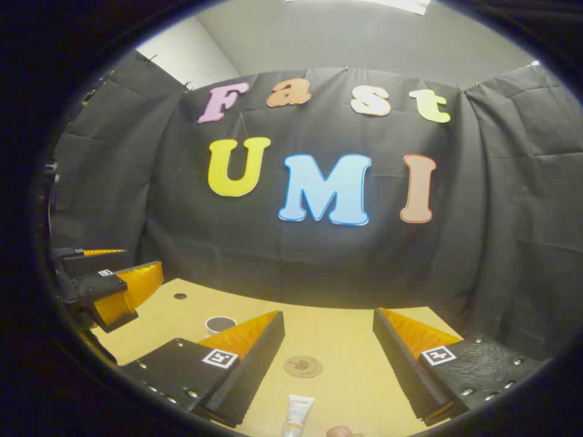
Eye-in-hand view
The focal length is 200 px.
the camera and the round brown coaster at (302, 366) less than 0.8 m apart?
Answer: yes
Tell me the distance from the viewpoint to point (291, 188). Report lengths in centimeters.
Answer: 79.5 cm
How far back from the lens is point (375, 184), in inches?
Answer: 27.4 in
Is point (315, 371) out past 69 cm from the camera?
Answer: no
